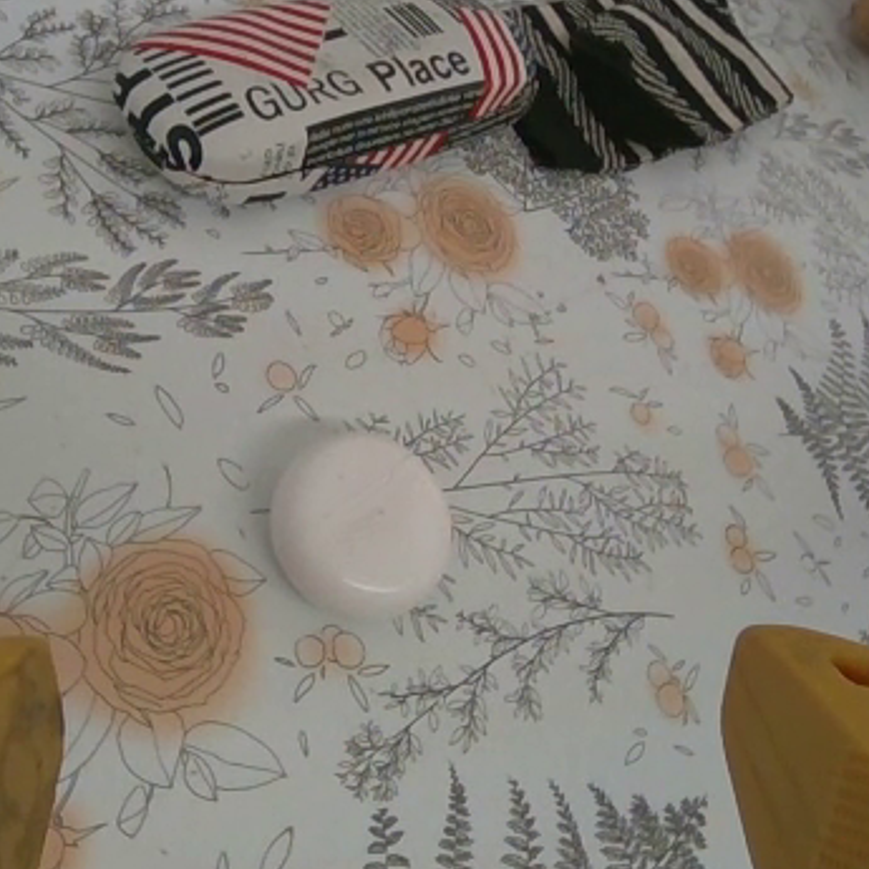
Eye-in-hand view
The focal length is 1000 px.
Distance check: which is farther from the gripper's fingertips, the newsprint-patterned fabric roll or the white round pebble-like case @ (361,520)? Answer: the newsprint-patterned fabric roll
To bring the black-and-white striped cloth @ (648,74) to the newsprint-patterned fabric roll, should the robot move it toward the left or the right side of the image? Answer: left
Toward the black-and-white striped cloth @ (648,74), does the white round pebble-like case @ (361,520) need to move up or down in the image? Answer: up
